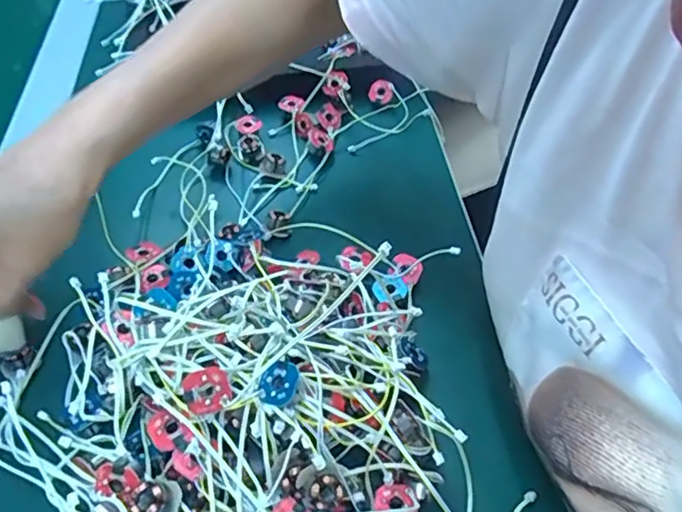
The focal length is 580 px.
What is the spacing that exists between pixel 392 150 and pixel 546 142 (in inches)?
8.43

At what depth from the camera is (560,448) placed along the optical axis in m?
0.24

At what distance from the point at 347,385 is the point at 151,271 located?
15.3 cm

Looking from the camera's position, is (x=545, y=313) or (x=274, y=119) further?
(x=274, y=119)

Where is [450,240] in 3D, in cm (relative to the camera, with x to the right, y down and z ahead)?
(7.4, -1.1, 39.1)

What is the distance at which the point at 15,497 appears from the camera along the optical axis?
0.28 metres

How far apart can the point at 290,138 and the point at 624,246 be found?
11.83 inches

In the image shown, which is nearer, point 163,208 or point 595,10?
point 595,10

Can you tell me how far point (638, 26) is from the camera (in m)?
0.20

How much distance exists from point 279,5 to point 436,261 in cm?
18.4

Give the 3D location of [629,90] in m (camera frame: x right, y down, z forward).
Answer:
(0.102, -0.058, 0.203)

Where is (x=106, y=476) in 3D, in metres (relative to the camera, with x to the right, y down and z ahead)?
(-0.100, 0.094, 0.245)

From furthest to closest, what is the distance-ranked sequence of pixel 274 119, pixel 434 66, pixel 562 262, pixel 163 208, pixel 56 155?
pixel 274 119, pixel 163 208, pixel 434 66, pixel 56 155, pixel 562 262

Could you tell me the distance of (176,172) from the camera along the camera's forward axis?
415 millimetres

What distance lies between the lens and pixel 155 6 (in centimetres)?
52.5

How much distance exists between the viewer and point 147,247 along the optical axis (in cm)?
36.2

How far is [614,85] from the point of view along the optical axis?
0.21 m

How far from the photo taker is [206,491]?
0.815 feet

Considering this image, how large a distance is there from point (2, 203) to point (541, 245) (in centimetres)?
24.0

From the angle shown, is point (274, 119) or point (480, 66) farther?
point (274, 119)

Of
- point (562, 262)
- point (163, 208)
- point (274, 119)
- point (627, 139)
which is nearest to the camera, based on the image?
point (627, 139)

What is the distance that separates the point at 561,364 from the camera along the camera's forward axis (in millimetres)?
237

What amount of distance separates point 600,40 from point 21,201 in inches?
9.94
